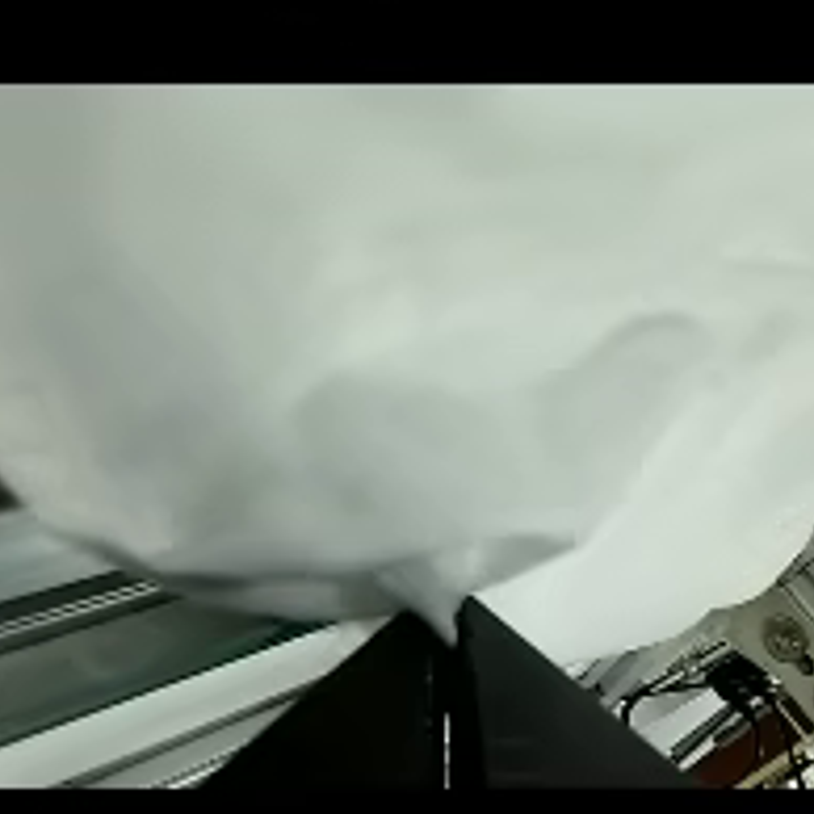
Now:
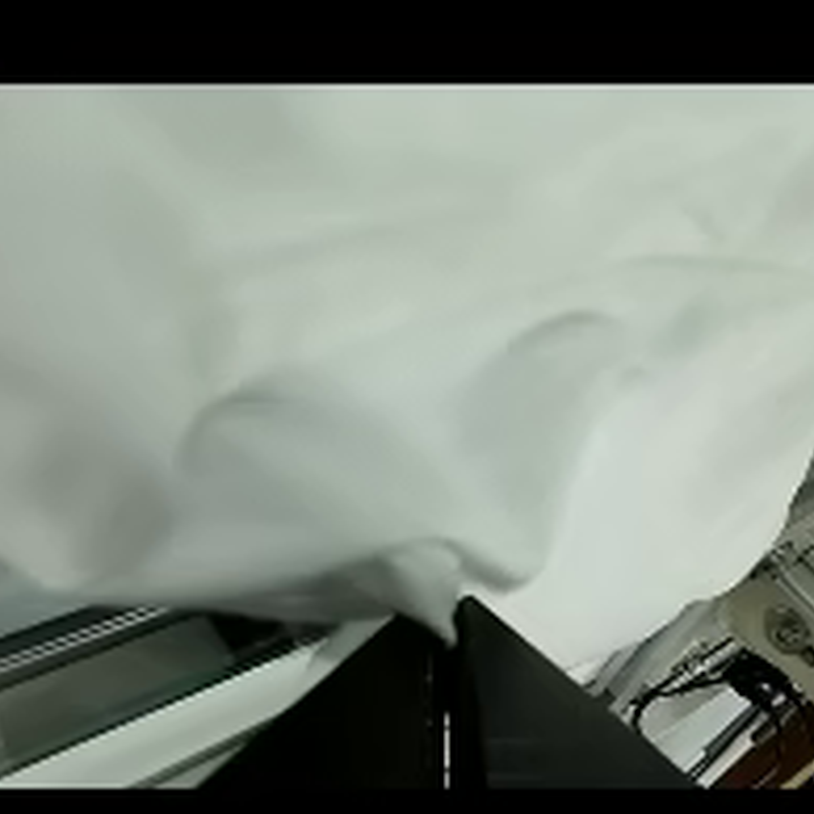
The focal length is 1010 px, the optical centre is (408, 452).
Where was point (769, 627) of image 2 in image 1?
[767, 634]
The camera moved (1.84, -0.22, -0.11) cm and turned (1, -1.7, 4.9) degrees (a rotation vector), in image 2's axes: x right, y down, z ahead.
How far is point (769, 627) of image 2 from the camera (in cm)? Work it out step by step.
Same point in image 1: (767, 634)
Lens distortion: small
Without the rotation = (767, 634) rotated by (-1, 1.7, -4.9) degrees = (818, 621)
Shift in x = 818 − 769 = 49 px
Pixels from centre = 818 − 408 = 410 px
Depth = (focal length × move right − pixels from centre × move ahead) ÷ shift = (1010 × 1.84 − 410 × (-0.11)) ÷ 49 = (1858.4 − (-45.1)) ÷ 49 = 1903.5 ÷ 49 = 38.8 cm
